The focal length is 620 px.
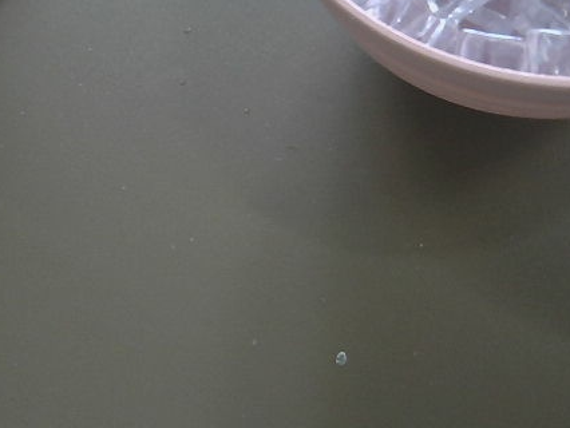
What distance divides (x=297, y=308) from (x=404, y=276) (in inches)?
1.76

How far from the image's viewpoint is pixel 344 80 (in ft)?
0.88

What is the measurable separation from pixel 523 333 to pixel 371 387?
0.201ft

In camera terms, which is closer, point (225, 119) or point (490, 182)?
point (490, 182)

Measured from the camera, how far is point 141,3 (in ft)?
0.97

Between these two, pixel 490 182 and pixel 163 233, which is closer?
pixel 490 182

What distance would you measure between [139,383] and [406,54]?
0.551 feet

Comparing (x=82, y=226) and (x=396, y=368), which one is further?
(x=82, y=226)

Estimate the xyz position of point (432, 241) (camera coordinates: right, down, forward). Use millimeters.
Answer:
(59, 11, 248)

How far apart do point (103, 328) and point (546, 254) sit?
182 millimetres

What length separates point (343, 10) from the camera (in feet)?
0.62

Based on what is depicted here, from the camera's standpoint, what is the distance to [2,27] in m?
0.31

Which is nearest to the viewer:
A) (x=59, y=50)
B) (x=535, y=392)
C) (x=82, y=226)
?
(x=535, y=392)

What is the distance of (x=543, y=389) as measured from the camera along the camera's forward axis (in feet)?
0.76

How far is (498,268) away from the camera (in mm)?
242

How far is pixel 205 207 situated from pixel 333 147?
0.06 meters

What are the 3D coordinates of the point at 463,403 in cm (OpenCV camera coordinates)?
(6.7, 7.1, 23.5)

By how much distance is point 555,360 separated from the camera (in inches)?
9.13

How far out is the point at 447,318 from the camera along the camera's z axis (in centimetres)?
24.2

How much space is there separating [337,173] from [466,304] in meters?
0.07

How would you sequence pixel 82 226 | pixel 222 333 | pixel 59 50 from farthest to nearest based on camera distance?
pixel 59 50 > pixel 82 226 > pixel 222 333

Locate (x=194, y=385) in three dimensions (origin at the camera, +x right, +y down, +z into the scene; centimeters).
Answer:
(-3.6, 6.8, 25.4)

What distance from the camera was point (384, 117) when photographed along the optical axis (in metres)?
0.26
